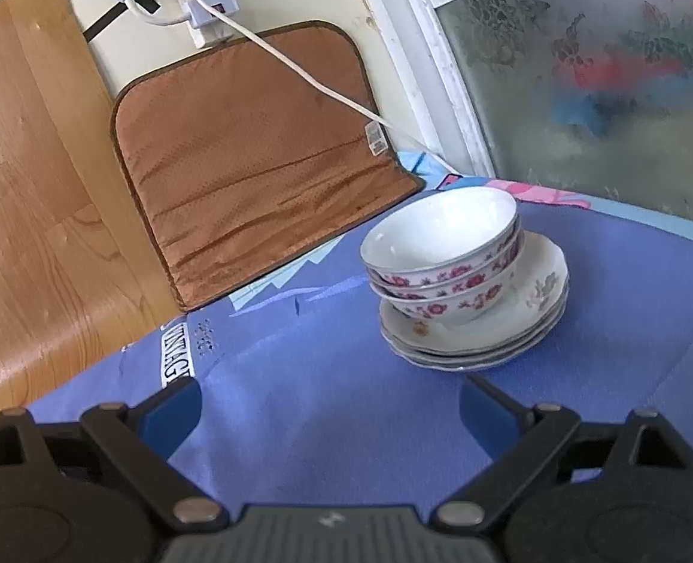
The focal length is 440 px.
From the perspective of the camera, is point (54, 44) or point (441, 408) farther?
point (54, 44)

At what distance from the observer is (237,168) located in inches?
23.15

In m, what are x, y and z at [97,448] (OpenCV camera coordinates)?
(-0.046, 0.032, 0.070)

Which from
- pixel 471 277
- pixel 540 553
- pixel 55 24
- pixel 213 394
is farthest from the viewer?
pixel 55 24

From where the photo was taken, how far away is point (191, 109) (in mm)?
540

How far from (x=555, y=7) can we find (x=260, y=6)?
0.412m

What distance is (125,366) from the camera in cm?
46.6

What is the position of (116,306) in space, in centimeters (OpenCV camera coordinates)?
(-33.1, 3.8, 58.3)

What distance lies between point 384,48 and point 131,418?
69.9 centimetres

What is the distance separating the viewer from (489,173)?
26.73 inches

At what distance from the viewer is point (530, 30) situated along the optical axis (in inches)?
17.77

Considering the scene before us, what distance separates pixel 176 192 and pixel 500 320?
18.83 inches

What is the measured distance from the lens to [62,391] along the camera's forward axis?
1.580 feet

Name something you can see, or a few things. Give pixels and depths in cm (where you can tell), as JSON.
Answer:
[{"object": "power strip", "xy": [206, 5], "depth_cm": 44.4}, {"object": "frosted patterned window", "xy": [640, 41]}]

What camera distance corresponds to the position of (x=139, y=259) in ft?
1.922

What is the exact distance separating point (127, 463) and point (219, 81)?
0.581 m

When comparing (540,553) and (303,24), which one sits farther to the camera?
(303,24)

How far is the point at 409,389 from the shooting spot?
9.78 inches
